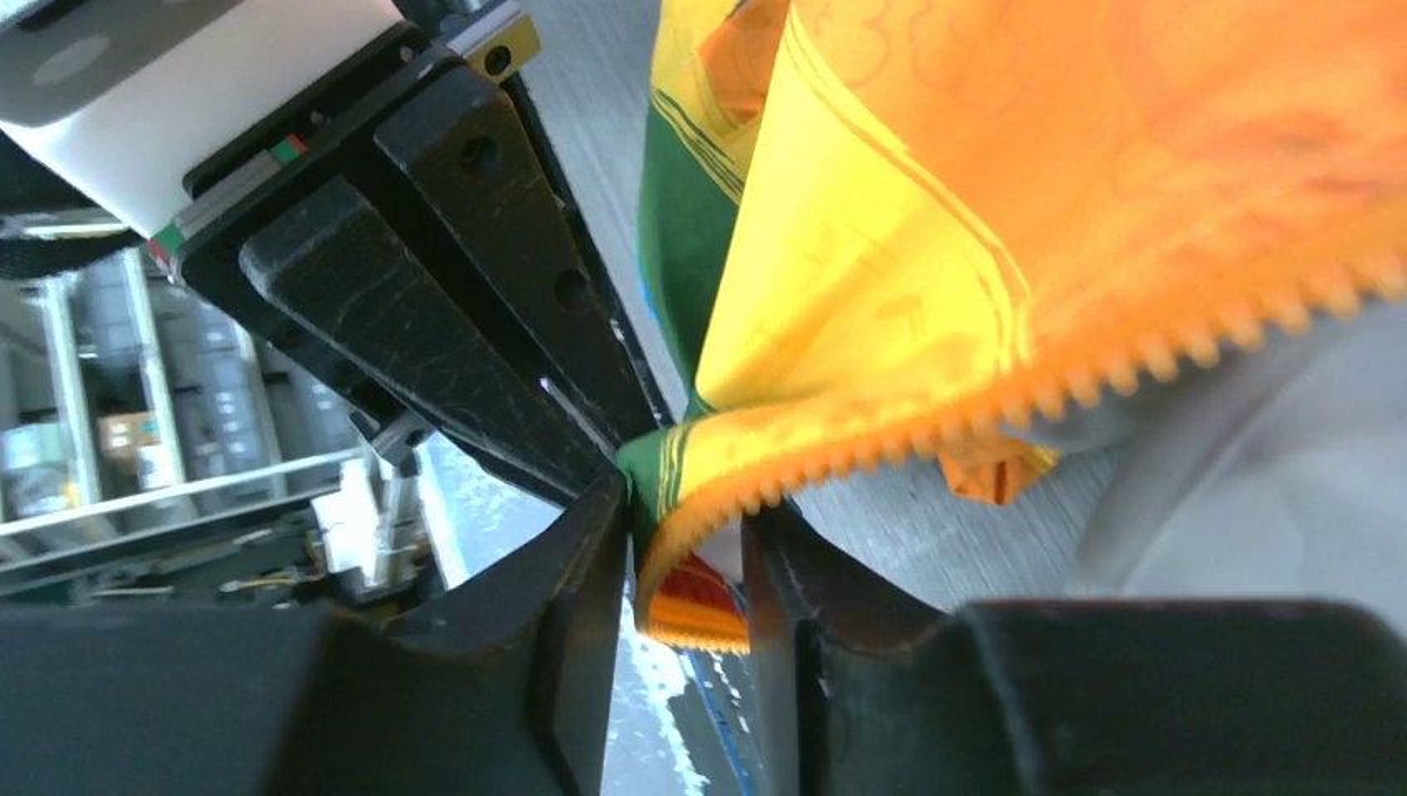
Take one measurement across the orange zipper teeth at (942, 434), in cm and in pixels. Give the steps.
Physical span ≈ 10.4 cm
Endpoints: (647, 555), (1363, 263)
Span in the image = sqrt((1363 - 647)^2 + (555 - 263)^2) = 773 px
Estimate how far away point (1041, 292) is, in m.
0.09
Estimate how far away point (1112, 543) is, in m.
0.16
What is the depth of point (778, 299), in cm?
12.4
